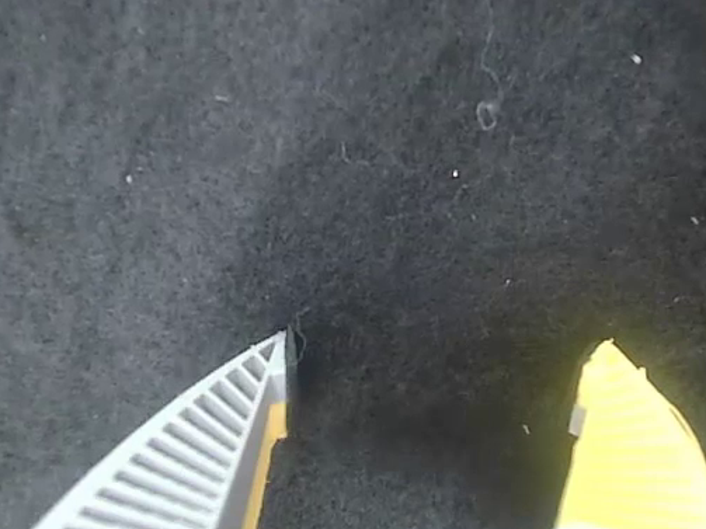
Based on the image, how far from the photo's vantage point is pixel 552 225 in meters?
0.121

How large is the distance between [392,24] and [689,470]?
0.289 ft

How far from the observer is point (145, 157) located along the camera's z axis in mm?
125

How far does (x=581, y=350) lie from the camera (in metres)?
0.124

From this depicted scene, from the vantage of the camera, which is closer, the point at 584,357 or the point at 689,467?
the point at 689,467

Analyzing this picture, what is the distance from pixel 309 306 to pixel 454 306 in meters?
0.029

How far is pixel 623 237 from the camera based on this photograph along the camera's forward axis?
4.74 inches

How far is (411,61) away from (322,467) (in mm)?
84

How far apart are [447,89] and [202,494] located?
3.18 inches

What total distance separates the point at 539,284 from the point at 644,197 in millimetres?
26

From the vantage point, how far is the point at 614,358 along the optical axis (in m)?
0.114

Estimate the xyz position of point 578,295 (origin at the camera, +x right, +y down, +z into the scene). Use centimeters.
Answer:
(4.4, 0.6, 12.2)

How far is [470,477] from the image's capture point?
131 mm

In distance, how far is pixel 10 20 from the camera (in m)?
0.124

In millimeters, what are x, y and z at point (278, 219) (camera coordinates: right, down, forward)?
(-14, -9, 124)

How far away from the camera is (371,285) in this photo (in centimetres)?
12.5

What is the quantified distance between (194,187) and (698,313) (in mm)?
101

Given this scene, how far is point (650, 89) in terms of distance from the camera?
116 millimetres

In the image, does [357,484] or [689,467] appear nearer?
[689,467]

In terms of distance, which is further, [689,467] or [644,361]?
[644,361]

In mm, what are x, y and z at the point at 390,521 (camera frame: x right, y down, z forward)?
(8, 54, 134)
